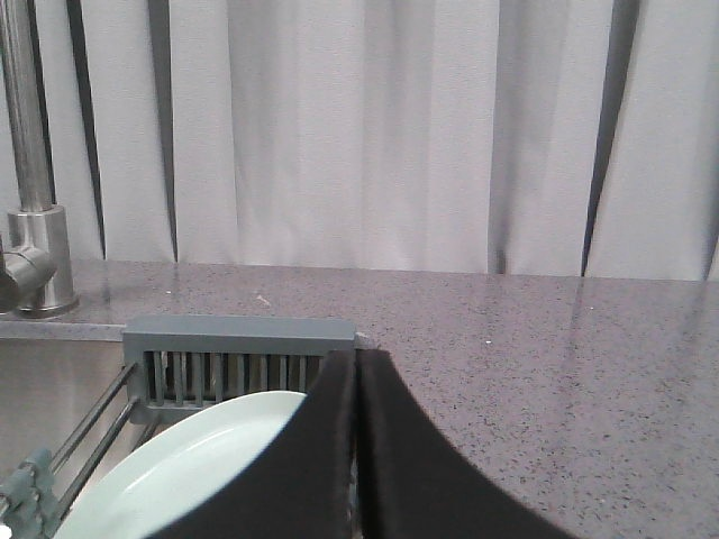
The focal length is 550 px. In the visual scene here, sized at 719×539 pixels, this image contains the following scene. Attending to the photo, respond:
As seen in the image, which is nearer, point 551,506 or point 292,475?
point 292,475

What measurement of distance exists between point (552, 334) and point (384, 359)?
42.7 centimetres

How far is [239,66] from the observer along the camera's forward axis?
23.16 inches

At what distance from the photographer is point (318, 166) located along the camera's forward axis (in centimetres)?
61.2

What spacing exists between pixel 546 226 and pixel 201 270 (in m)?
0.40

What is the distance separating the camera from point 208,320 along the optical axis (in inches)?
18.92

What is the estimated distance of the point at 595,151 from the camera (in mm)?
612

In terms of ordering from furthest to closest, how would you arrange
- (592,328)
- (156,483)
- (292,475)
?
1. (592,328)
2. (156,483)
3. (292,475)

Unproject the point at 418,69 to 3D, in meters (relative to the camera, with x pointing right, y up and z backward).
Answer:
(0.062, 0.195, -0.590)

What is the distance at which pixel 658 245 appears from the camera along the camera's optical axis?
634 mm

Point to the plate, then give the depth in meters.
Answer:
(192, 473), 0.372 meters

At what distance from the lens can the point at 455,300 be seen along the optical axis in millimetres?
564

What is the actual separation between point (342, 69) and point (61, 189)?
13.22 inches

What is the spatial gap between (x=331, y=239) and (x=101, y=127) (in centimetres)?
27.4

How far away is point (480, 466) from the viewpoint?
1.046 ft

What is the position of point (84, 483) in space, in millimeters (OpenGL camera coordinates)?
(-182, -154, -366)

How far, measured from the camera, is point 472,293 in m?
0.58

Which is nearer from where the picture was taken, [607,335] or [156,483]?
[156,483]
